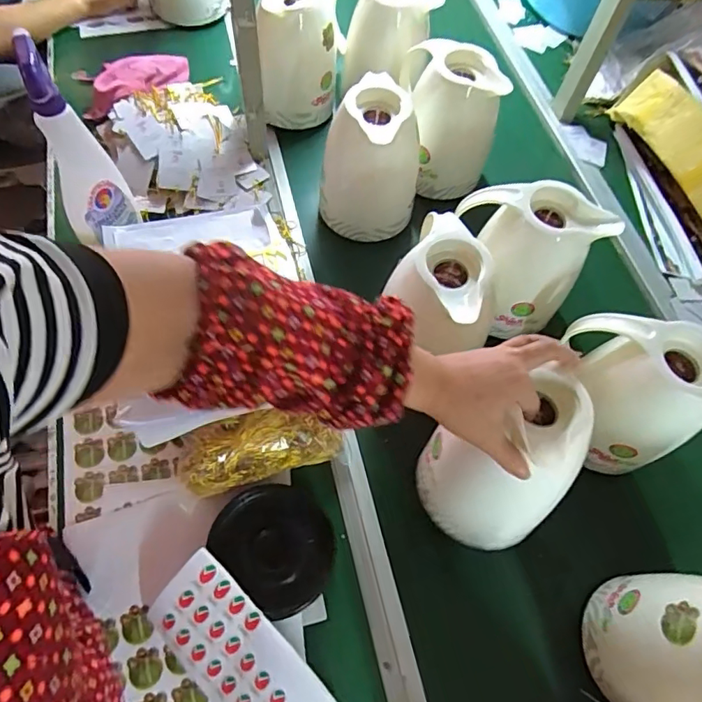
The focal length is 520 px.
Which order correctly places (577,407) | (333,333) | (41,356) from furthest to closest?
1. (577,407)
2. (333,333)
3. (41,356)

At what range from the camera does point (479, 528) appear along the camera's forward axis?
1.798ft

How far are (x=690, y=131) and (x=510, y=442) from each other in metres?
0.60

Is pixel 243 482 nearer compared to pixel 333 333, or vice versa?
pixel 333 333

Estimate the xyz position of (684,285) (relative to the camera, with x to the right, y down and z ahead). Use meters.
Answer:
(0.518, -0.101, 0.803)

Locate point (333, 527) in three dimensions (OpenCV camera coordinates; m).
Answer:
(-0.021, 0.209, 0.611)

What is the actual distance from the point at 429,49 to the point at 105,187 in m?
0.46

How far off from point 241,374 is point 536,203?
43.6cm

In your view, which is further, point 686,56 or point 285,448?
point 686,56

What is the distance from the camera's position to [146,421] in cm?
53.8

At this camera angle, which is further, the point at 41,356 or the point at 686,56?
the point at 686,56

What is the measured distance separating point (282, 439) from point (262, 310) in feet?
0.93

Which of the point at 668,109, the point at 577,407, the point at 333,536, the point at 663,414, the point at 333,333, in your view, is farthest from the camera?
the point at 668,109

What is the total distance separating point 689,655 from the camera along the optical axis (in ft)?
1.48

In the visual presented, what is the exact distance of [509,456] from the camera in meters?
0.46

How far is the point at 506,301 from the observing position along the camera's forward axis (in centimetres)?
66.2

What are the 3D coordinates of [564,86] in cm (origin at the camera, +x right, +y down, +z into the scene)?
(36.5, -45.1, 88.3)

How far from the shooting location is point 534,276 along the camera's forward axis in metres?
0.63

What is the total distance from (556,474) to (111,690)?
43.6cm

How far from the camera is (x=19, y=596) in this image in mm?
242

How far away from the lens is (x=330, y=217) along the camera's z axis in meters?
0.75

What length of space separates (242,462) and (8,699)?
353 millimetres

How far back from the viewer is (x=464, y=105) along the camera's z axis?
707mm
